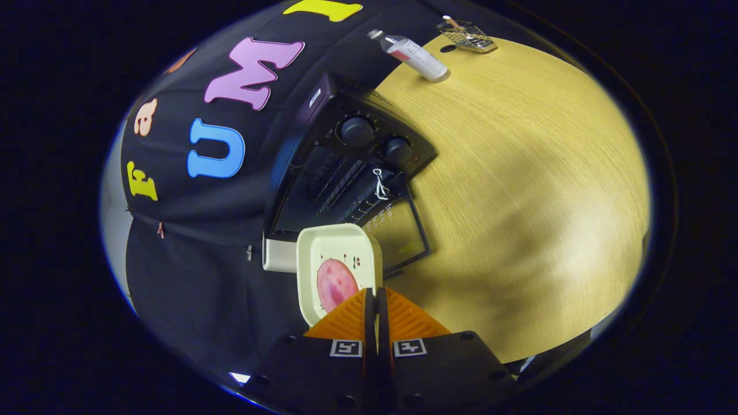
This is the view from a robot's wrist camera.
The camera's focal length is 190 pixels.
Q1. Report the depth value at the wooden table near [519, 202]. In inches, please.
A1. The camera is 6.9 inches from the wooden table near [519, 202].

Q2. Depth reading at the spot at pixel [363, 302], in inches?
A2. That's 4.6 inches.

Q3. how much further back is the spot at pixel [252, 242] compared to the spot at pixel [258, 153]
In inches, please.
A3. 14.2 inches more distance.

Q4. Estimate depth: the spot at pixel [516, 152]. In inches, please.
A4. About 6.9 inches.

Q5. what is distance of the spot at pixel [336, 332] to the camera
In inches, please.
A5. Roughly 3.2 inches from the viewpoint.

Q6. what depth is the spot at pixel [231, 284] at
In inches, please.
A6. The spot at pixel [231, 284] sits about 27.9 inches away.

